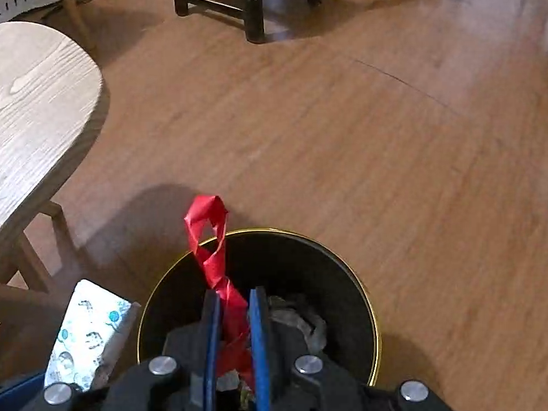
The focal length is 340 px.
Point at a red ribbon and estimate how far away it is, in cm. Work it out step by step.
Pixel: (207, 208)
Edge pixels: (201, 195), (239, 374)
Span in pixels = sqrt((239 - 201)**2 + (374 - 195)**2) = 183 px
Physical span ~ 7.1 cm
Distance from the camera = focal length * physical span / span in pixels = 340 * 7.1 / 183 = 13.2 cm
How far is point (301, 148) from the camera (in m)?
0.713
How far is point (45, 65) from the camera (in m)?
0.269
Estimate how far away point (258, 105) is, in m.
0.792
